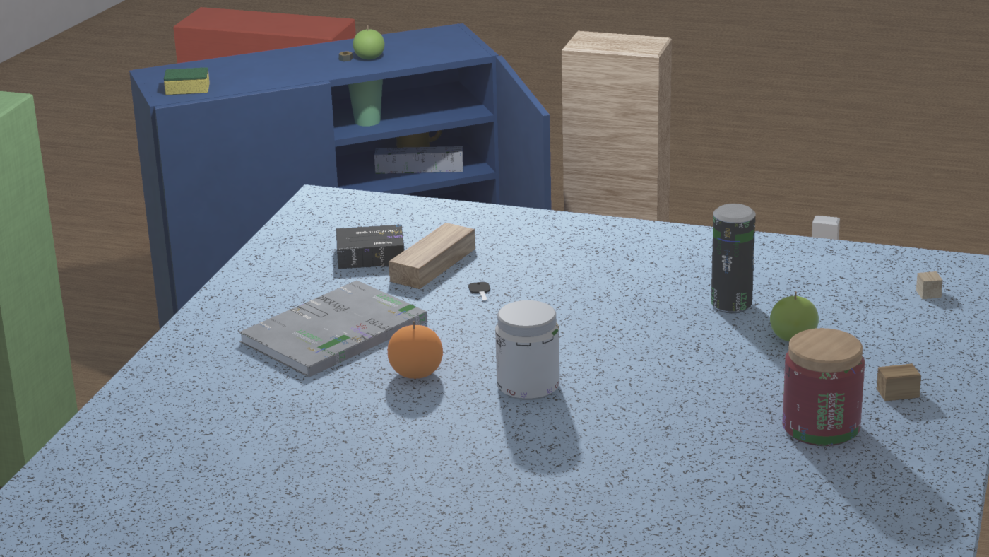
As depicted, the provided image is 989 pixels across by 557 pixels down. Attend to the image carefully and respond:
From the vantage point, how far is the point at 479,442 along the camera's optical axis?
85.39 inches

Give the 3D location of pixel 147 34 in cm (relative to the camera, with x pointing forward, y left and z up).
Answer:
(630.8, 115.1, 80.7)

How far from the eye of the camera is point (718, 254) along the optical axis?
2.408 metres

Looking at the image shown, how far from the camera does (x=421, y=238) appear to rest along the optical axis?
2669 millimetres

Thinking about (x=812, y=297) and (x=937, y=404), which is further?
(x=812, y=297)

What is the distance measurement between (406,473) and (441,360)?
0.723ft

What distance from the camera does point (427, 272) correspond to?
99.65 inches

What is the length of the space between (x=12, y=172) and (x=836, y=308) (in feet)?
5.863

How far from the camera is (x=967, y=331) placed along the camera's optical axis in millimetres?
2378

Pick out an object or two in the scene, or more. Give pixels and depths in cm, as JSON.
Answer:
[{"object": "box", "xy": [368, 245], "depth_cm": 258.3}]

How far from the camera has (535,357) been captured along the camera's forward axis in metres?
2.222

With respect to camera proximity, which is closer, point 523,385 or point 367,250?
point 523,385

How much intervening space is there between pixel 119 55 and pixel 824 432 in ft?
14.418

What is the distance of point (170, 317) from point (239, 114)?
491 mm

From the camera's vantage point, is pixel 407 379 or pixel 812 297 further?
pixel 812 297

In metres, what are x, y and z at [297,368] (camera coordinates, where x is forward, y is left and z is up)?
(2.332, 0.241, -0.110)

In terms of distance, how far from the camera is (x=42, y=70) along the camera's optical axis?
19.760ft

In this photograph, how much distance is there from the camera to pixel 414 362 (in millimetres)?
2272
